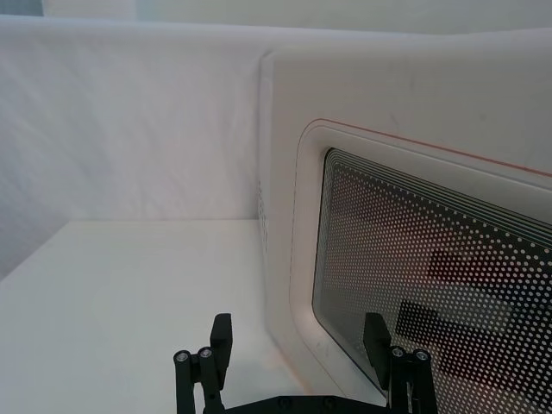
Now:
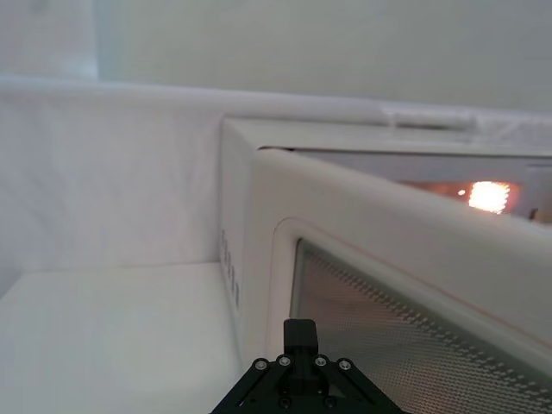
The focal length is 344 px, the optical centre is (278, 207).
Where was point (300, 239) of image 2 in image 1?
[329, 150]
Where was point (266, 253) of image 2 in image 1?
[291, 175]
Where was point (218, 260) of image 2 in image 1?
[256, 217]
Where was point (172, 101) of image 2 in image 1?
[209, 38]
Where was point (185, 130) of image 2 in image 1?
[222, 72]
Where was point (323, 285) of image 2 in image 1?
[355, 206]
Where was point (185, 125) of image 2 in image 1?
[223, 66]
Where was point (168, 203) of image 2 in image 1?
[205, 152]
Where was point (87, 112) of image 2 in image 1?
[122, 52]
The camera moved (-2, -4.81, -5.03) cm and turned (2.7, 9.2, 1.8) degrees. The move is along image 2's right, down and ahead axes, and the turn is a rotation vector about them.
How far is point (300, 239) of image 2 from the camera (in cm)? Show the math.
Same point in image 1: (329, 150)
Lens distortion: small
With the camera's turn undone = (329, 150) rotated by (-2.7, -9.2, -1.8) degrees = (272, 166)
Disparity in y = 166 − 239 = -73 px
Pixels from centre = 166 − 207 = -41 px
Depth = (focal length × move down − pixels from centre × move ahead) / disparity = (344 × (-4.81) − (-41) × (-5.03)) / (-73) = (-1654.64 − 206.23) / (-73) = -1860.87 / (-73) = 25.5 cm
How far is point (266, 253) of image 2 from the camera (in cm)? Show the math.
Same point in image 1: (291, 175)
Lens distortion: small
With the camera's turn undone = (291, 175) rotated by (-2.7, -9.2, -1.8) degrees = (235, 192)
Disparity in y = 192 − 253 = -61 px
Pixels from centre = 192 − 207 = -15 px
Depth = (focal length × move down − pixels from centre × move ahead) / disparity = (344 × (-4.81) − (-15) × (-5.03)) / (-61) = (-1654.64 − 75.45) / (-61) = -1730.09 / (-61) = 28.4 cm
